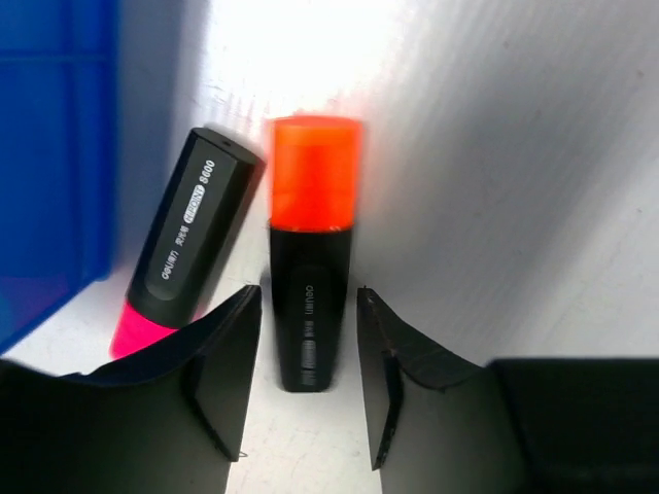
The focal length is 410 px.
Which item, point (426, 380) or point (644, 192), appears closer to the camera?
point (426, 380)

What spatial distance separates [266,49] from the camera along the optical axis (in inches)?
4.66

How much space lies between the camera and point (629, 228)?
0.408 ft

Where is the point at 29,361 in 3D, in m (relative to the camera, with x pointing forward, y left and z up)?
(0.198, 0.145, -0.055)

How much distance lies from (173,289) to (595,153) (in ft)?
0.468

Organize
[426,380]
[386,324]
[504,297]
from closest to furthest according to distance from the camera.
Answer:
[426,380], [386,324], [504,297]

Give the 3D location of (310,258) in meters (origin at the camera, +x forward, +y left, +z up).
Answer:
(0.132, 0.004, -0.003)

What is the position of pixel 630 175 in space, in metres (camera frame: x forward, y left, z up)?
(0.118, -0.091, 0.022)

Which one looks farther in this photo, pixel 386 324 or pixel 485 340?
pixel 485 340

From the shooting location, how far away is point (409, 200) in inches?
5.18

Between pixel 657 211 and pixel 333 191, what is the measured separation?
98mm

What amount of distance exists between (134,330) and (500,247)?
138mm

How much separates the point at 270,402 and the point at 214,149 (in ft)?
0.384

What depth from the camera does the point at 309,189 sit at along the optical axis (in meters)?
0.120

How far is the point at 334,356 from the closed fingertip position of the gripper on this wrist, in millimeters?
28

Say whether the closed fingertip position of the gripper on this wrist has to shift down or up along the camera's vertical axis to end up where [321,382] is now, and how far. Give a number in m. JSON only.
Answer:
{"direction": "down", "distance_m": 0.035}

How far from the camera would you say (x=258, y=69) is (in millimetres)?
121

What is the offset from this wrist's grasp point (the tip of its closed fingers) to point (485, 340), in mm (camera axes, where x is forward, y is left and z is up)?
(1, -67, -17)

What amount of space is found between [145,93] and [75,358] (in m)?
0.134

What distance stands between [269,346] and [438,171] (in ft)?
0.317

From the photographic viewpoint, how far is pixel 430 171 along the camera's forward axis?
0.415 feet

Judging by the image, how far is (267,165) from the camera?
134mm

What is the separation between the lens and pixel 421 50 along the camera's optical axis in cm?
11.2

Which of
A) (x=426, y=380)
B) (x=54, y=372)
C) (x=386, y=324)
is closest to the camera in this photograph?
(x=426, y=380)

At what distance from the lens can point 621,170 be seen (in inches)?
4.62

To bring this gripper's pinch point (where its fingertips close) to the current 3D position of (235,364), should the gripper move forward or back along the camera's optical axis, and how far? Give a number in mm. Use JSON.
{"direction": "back", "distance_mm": 32}

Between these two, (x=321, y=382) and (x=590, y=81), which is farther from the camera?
(x=321, y=382)
